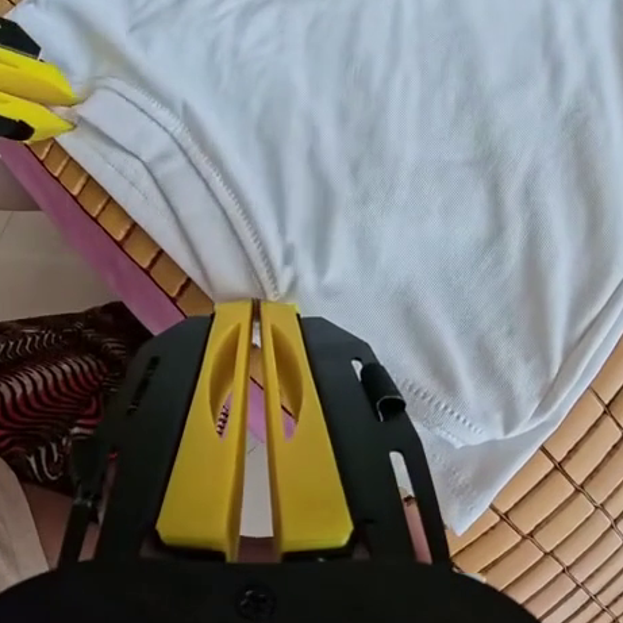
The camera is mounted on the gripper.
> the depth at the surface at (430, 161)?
0.176 m.
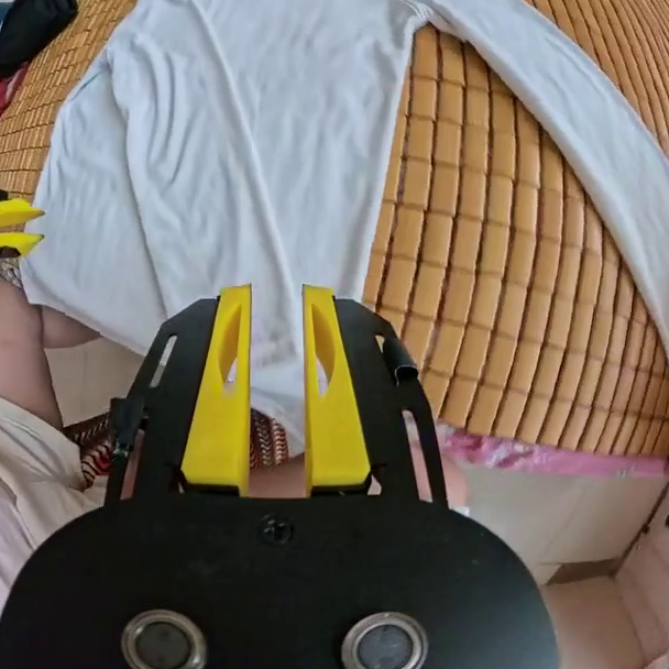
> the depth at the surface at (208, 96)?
0.233 m.
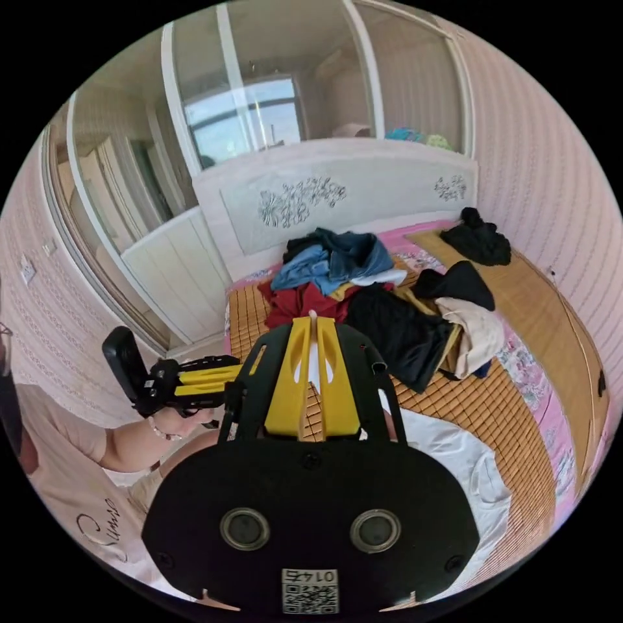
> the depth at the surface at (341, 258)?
0.567 m.
